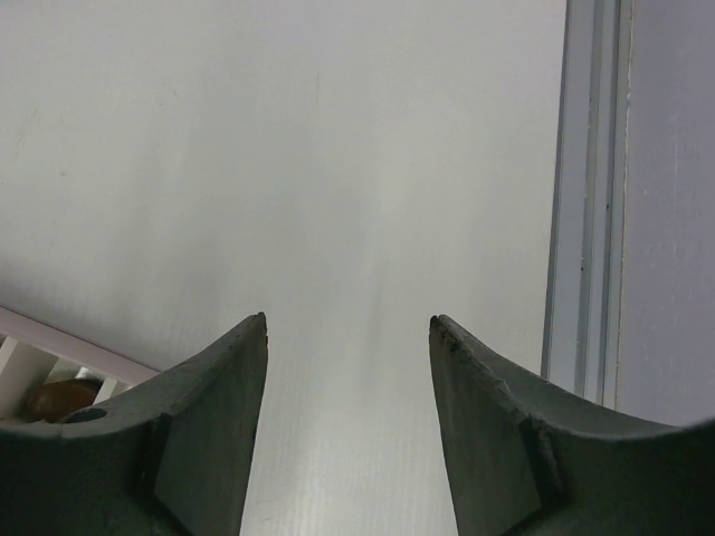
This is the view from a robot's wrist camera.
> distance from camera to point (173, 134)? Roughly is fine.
29 cm
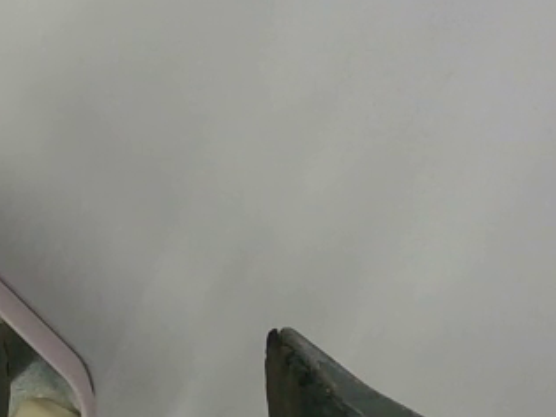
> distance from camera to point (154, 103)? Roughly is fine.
27 cm
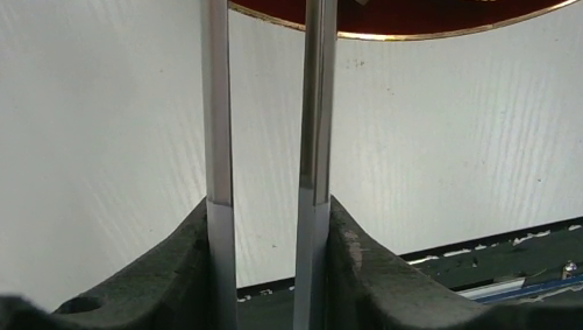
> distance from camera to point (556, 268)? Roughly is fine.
36 cm
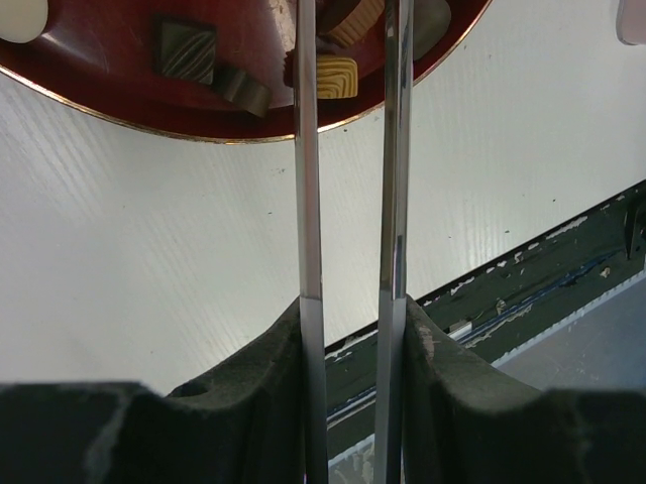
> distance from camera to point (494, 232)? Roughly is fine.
34 cm
